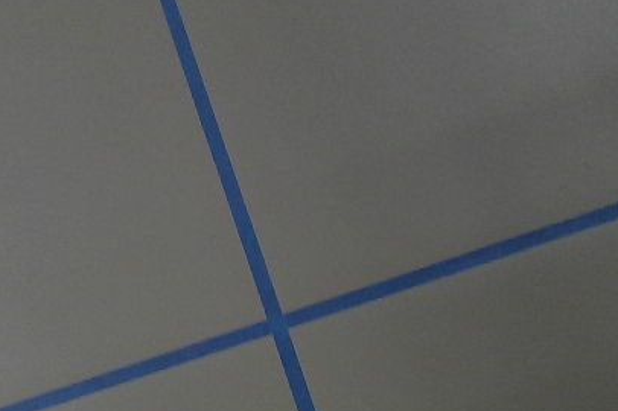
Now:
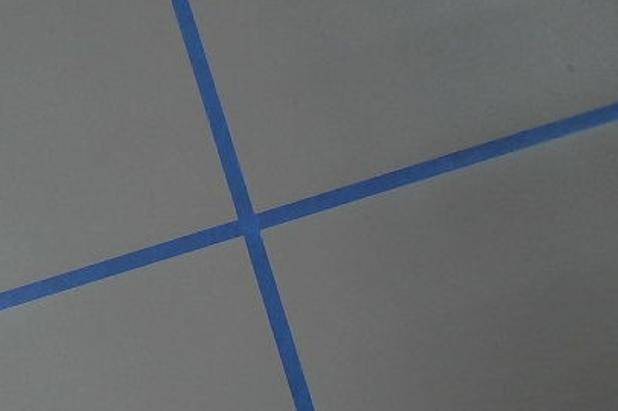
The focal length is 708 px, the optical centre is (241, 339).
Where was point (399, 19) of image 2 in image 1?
[416, 123]
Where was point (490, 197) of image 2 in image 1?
[512, 292]
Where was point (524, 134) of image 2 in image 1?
[543, 230]
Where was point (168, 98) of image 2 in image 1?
[198, 205]
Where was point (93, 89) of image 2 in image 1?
[128, 199]
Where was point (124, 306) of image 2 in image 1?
[159, 405]
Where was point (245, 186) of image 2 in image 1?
[273, 287]
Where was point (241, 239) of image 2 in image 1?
[270, 338]
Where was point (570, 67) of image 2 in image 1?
[586, 163]
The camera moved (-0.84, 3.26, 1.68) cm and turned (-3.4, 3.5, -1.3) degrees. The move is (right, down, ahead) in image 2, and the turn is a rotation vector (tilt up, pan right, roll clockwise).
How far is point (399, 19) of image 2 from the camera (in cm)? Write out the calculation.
In image 1: (416, 123)
Lens distortion: small
Without the rotation = (416, 123) rotated by (3.4, -3.5, 1.3) degrees = (379, 83)
Parallax in y = 83 - 19 = 64 px
Pixels from centre = 83 - 339 = -256 px
Depth = (focal length * move down - pixels from centre * move ahead) / parallax = (708 * 3.26 - (-256) * 1.68) / 64 = (2308.08 - (-430.08)) / 64 = 2738.16 / 64 = 42.8 cm
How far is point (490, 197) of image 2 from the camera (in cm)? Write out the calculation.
In image 1: (512, 292)
Lens distortion: small
Without the rotation = (512, 292) rotated by (3.4, -3.5, 1.3) degrees = (466, 257)
Parallax in y = 257 - 197 = 60 px
Pixels from centre = 257 - 339 = -82 px
Depth = (focal length * move down - pixels from centre * move ahead) / parallax = (708 * 3.26 - (-82) * 1.68) / 60 = (2308.08 - (-137.76)) / 60 = 2445.84 / 60 = 40.8 cm
